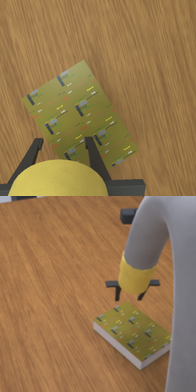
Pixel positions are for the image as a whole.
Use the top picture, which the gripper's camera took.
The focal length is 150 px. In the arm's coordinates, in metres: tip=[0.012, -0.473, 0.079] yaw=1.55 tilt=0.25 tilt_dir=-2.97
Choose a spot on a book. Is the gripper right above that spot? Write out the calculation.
Book: at (79, 117)
Spot straight below the gripper: (69, 118)
Gap right in the picture: about 0.017 m
Gap up in the picture: about 0.002 m
Picture right, in the arm's axes = (cos(yaw), sin(yaw)) = (cos(1.55), sin(1.55)) = (0.021, 1.000)
Picture up, in the arm's axes = (-sin(yaw), cos(yaw)) = (-1.000, 0.021)
Move = gap right * picture right + gap up * picture up = 0.017 * (0.021, 1.000) + 0.002 * (-1.000, 0.021) = (-0.002, 0.017) m
Target = tip + move = (0.012, -0.473) + (-0.002, 0.017) = (0.010, -0.456) m
Distance to move = sqrt((-0.002)^2 + 0.017^2) = 0.017 m
Lined up (within 0.02 m)? 0.017 < 0.02, so yes
